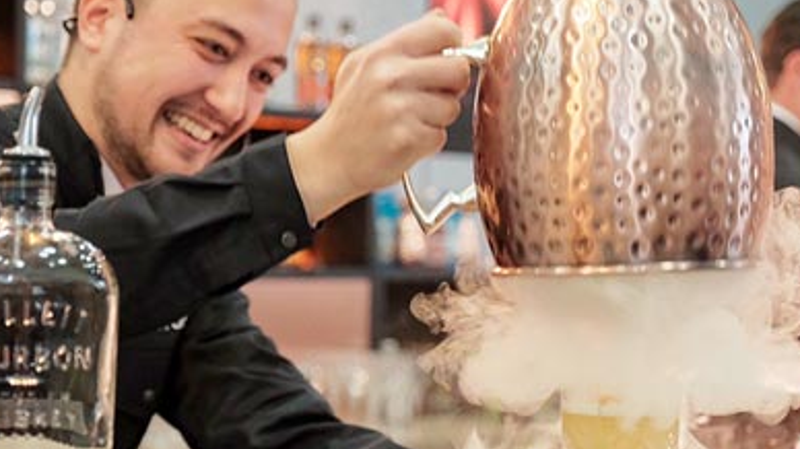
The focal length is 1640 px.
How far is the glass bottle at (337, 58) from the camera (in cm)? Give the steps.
Edge pixels: (354, 21), (326, 92)
True span ~ 22.3 cm
Span in pixels = sqrt((354 - 326)**2 + (92 - 21)**2) = 76 px
Distance from the camera = focal length * true span / span in pixels = 1640 * 22.3 / 76 = 481.2 cm
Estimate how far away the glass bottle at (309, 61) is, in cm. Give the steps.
Edge pixels: (309, 14), (313, 110)
True span ~ 27.4 cm
Span in pixels = sqrt((313 - 309)**2 + (110 - 14)**2) = 96 px
Distance from the camera = focal length * true span / span in pixels = 1640 * 27.4 / 96 = 468.1 cm
